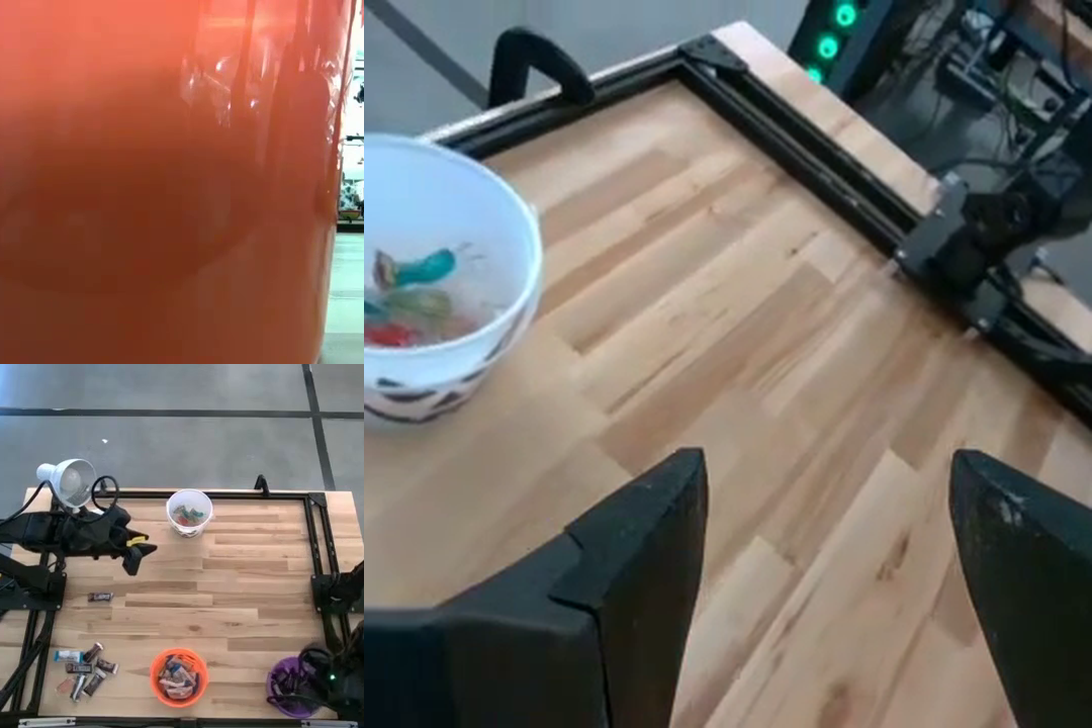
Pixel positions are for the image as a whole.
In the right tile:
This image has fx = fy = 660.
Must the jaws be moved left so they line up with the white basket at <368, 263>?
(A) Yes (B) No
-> A
